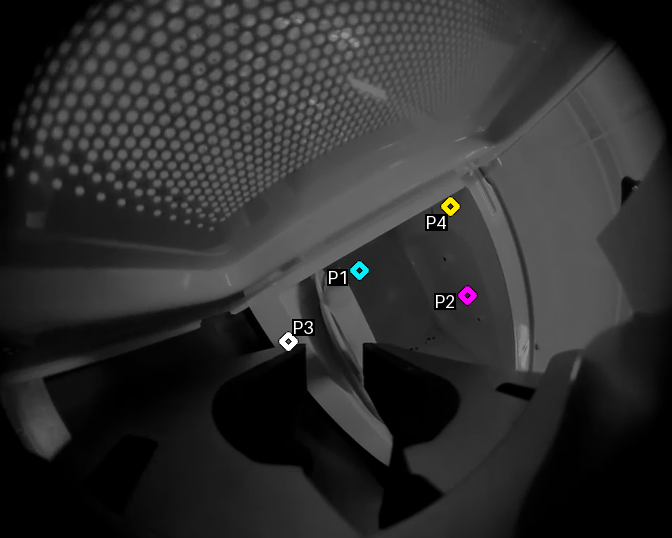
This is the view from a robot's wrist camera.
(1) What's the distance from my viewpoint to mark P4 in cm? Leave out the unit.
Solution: 13.4
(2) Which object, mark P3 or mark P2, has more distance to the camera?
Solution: mark P2
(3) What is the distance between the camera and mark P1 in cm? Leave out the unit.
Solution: 35.2
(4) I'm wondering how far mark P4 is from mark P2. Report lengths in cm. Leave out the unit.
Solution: 13.8
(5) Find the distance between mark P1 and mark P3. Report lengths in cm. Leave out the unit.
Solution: 25.9
